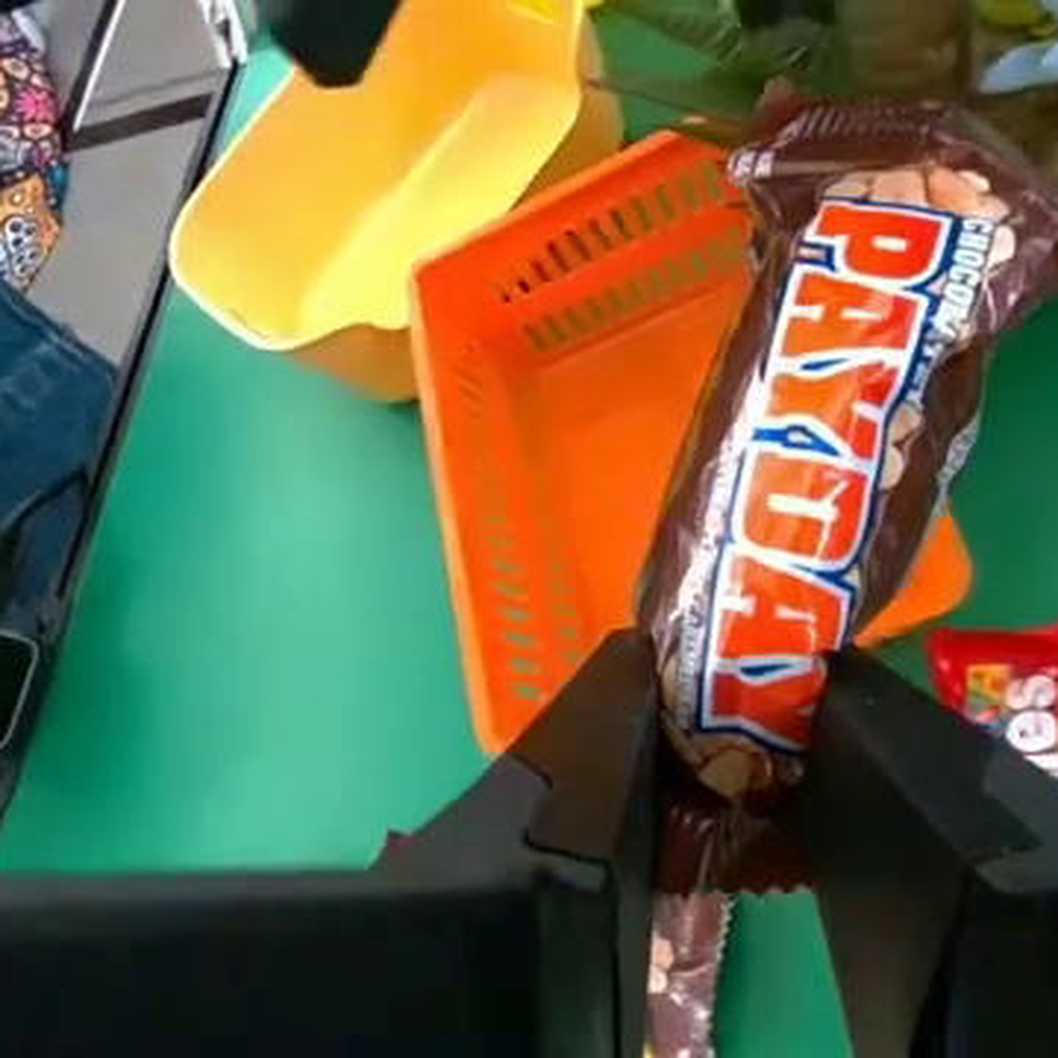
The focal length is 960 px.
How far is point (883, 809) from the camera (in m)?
0.074
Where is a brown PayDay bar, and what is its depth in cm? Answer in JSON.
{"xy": [921, 239], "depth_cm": 9.6}
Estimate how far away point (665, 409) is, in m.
0.292
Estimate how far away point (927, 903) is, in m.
0.067
